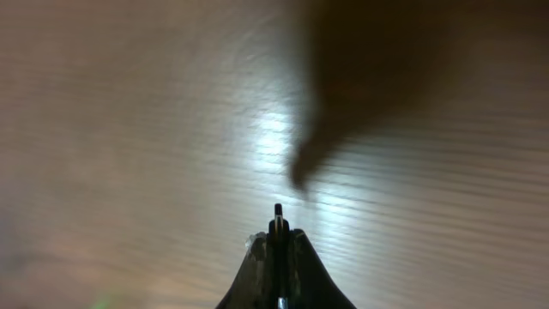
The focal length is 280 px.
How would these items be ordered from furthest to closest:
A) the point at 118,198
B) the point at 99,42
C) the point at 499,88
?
the point at 118,198 > the point at 99,42 > the point at 499,88

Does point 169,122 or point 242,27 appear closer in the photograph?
point 242,27

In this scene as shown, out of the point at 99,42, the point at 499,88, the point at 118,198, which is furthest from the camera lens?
the point at 118,198

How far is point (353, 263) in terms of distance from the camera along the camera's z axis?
0.125m

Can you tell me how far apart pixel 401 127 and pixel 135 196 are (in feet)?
0.407

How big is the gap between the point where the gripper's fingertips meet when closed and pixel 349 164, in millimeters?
42

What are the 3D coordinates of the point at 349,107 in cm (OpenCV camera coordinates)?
(2.5, -1.5, 9.0)

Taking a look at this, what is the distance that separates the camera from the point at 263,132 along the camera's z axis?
0.337 feet

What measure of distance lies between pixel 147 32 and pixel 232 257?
110 mm

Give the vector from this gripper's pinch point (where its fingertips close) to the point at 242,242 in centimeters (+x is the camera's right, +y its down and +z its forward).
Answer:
(-1.4, 0.9, 4.1)

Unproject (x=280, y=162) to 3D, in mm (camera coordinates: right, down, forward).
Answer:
(3, 4, 107)

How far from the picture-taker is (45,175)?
14.9 centimetres

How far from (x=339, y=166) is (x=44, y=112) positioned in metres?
0.133

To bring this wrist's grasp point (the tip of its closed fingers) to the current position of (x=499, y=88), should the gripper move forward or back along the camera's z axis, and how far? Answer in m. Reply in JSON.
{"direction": "back", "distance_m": 0.018}

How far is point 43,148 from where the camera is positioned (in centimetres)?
13.8

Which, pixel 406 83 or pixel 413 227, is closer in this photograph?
pixel 406 83

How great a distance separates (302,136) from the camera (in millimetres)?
99

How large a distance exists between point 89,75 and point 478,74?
13.3 centimetres

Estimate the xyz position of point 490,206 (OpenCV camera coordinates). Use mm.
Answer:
(75, 18, 95)

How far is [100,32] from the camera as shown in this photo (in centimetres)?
9.8

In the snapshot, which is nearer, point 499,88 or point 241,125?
point 499,88

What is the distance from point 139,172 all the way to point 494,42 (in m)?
0.138

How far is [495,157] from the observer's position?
8.6cm

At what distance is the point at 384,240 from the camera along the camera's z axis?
4.49 inches

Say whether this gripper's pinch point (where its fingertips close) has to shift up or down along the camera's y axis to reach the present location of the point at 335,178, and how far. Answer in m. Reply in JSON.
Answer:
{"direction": "up", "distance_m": 0.025}

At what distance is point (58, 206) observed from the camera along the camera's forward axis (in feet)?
0.528
